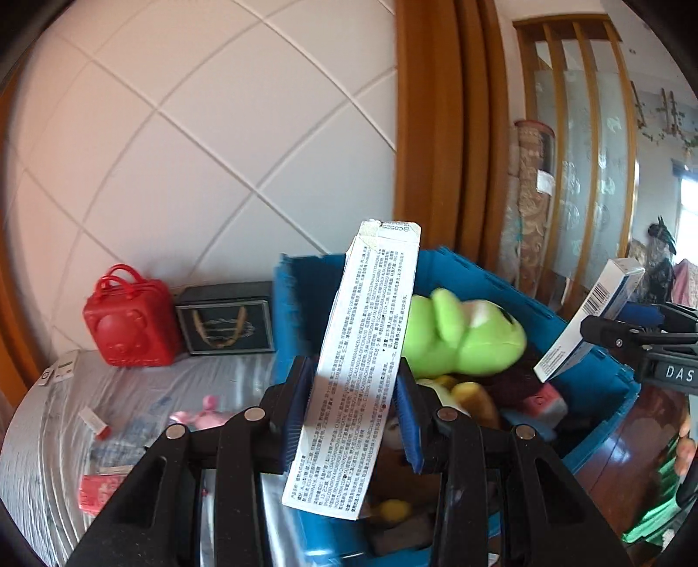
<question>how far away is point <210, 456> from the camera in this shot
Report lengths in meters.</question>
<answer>Around 0.060 meters</answer>
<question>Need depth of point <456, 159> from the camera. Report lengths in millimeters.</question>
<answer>Around 728 millimeters</answer>
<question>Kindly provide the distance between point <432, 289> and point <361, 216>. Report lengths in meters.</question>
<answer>Around 0.351 meters</answer>
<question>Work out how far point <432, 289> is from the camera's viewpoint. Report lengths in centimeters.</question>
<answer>Around 66.5 centimeters</answer>
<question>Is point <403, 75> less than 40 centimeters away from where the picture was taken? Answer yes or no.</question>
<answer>No</answer>
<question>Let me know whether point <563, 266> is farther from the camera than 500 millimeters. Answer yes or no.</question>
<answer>Yes</answer>
